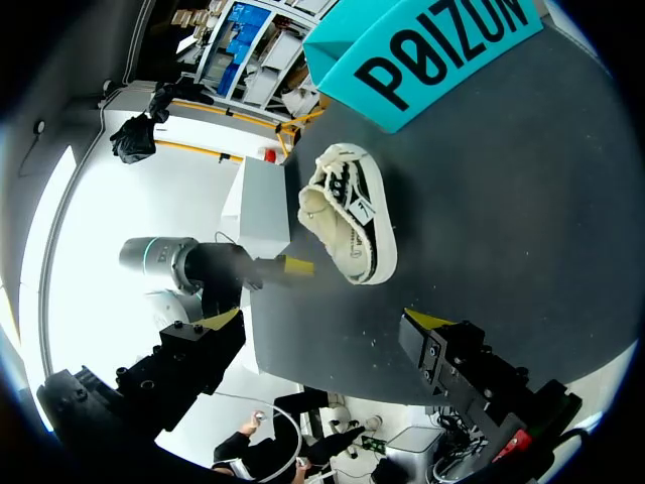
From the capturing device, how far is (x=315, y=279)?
0.445 m

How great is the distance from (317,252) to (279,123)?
2.198 m

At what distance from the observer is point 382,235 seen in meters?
0.279

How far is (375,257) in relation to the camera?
26.9 cm

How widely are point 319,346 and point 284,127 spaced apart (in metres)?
2.230

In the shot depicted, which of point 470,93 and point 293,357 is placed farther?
point 293,357

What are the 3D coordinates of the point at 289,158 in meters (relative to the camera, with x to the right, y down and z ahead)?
(-0.111, -0.266, 0.667)

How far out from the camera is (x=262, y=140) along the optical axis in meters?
2.159

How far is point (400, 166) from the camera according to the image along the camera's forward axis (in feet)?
0.972

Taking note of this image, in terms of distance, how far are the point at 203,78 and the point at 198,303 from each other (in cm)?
263.6

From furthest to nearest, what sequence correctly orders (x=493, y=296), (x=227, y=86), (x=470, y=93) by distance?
1. (x=227, y=86)
2. (x=470, y=93)
3. (x=493, y=296)

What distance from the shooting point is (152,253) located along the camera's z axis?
0.261 meters

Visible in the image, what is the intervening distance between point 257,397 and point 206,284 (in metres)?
1.774

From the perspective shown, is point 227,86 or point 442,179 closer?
point 442,179

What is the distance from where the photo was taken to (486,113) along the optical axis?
6.92 inches

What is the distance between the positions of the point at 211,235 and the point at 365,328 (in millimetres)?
1663

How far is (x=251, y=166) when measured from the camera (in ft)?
1.991

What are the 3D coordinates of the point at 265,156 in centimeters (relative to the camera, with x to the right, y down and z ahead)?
(-64.6, -92.3, 220.7)

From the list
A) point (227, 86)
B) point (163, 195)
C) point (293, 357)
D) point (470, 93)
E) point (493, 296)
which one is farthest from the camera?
point (227, 86)

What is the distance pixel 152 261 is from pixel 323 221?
285mm

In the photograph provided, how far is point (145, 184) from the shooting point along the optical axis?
1353 millimetres

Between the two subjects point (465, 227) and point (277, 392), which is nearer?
point (465, 227)

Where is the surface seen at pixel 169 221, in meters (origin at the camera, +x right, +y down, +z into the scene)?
(-1.276, -0.148, 1.437)
